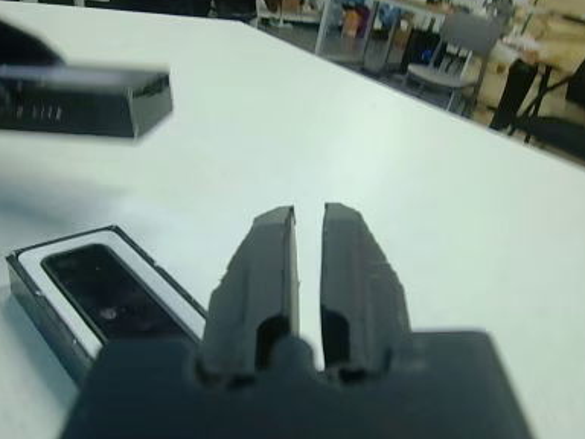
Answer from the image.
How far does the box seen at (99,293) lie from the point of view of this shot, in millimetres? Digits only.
178
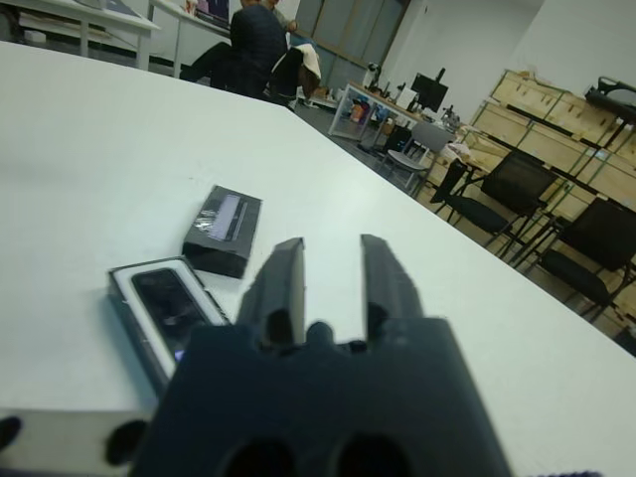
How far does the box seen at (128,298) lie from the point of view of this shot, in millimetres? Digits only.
172
